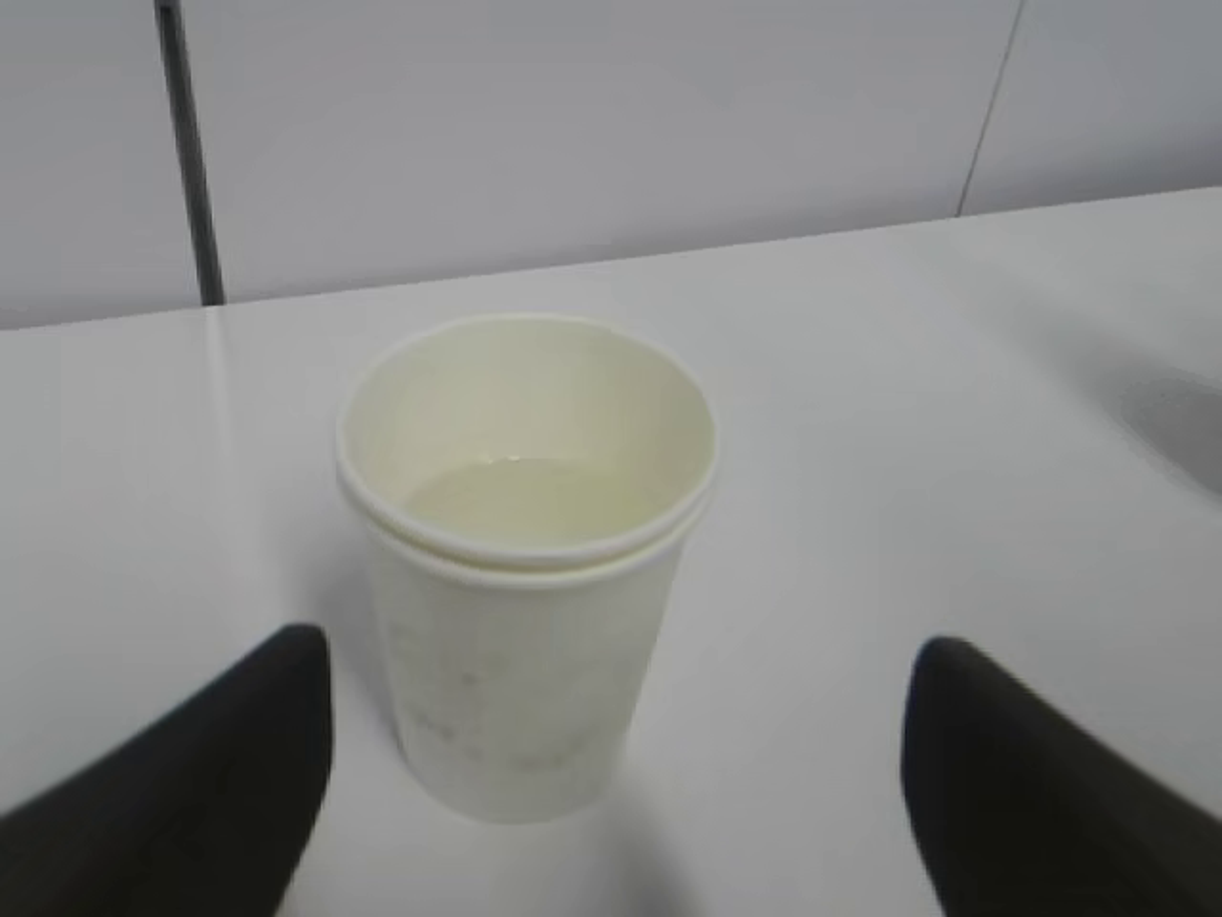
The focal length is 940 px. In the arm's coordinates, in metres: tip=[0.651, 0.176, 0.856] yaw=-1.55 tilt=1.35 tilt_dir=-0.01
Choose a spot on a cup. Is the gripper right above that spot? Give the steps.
Cup: pixel (526, 564)
Where the gripper would land: below the image
Gap right in the image ≈ -0.015 m
Gap up in the image ≈ 0.029 m
Image right, in the arm's axes = (cos(yaw), sin(yaw)) = (cos(-1.55), sin(-1.55)) = (0.021, -1.000)
Image up, in the arm's axes = (-sin(yaw), cos(yaw)) = (1.000, 0.021)
Move = gap right × image right + gap up × image up = -0.015 × (0.021, -1.000) + 0.029 × (1.000, 0.021) = (0.029, 0.016) m
Target = tip + move = (0.651, 0.176) + (0.029, 0.016) = (0.680, 0.192) m
Distance to move = √(0.029² + 0.016²) = 0.033 m
Lined up (within 0.02 m)? 0.033 ≥ 0.02, so no
